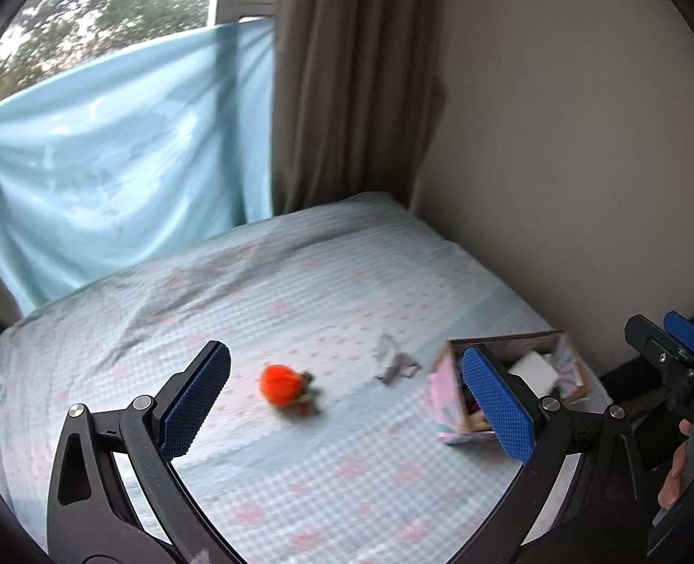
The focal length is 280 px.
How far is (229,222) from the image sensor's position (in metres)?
0.95

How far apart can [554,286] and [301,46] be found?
0.99 meters

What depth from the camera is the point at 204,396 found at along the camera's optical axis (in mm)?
85

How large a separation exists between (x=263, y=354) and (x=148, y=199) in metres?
0.65

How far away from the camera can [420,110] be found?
0.81m

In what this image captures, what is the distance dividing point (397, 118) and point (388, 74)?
17.5cm

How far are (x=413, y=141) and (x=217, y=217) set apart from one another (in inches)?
29.70

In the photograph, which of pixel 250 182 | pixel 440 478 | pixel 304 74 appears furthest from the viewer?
pixel 250 182

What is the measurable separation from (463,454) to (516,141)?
803 mm

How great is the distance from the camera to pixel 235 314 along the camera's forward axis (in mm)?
582

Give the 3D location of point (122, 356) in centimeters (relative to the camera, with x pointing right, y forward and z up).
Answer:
(-49.1, 45.1, -17.1)

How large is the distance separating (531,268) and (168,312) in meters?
1.00

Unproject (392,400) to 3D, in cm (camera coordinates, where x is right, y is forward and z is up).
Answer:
(8.3, 48.5, -22.1)

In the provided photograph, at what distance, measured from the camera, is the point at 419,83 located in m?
0.76

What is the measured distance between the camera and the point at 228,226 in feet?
3.13

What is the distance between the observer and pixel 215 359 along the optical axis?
0.310 ft

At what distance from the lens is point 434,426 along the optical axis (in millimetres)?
447

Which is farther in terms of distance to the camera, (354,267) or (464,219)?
(464,219)

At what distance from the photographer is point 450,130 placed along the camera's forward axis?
0.81 meters

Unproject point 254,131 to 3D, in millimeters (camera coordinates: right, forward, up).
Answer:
(-298, 771, 477)

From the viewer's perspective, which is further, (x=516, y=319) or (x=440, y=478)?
(x=516, y=319)

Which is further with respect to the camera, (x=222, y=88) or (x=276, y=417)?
(x=222, y=88)

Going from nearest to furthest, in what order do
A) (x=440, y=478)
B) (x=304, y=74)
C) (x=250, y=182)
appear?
(x=440, y=478) < (x=304, y=74) < (x=250, y=182)
